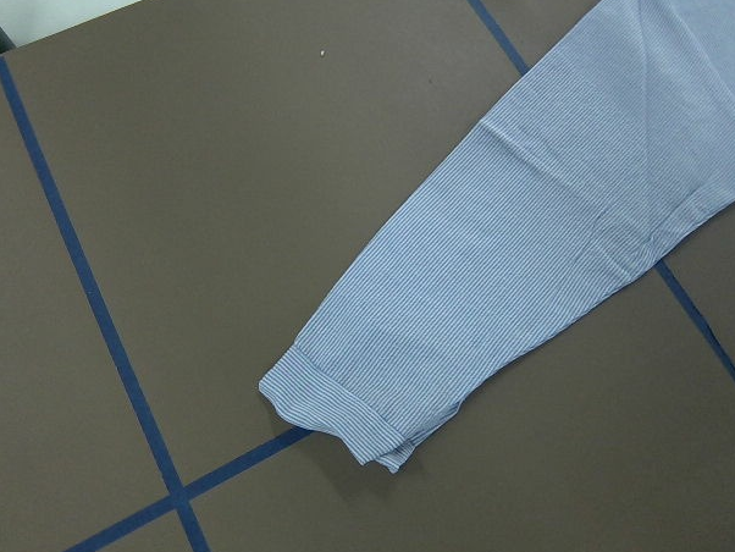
Input: camera to point 698,248 distance pls
Use meters. Format: JSON
Output: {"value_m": 0.457}
Input: Of the two, point 680,512 and point 581,149, which is closest to the camera? Format: JSON
Output: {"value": "point 680,512"}
Input: Find the depth of point 225,137. Use meters. Format: JSON
Output: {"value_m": 0.471}
Input: Guess how far point 691,296 is from the lens. Use meters. Format: JSON
Output: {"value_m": 0.445}
Input: What's the camera's distance to point 558,122 in meters? Format: JSON
Output: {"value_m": 0.485}
Input: what is distance of point 645,432 to the camera
Use meters. Format: JSON
Output: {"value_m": 0.413}
Input: what is distance between point 645,432 and point 225,137
Use meters. Format: JSON
Output: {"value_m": 0.398}
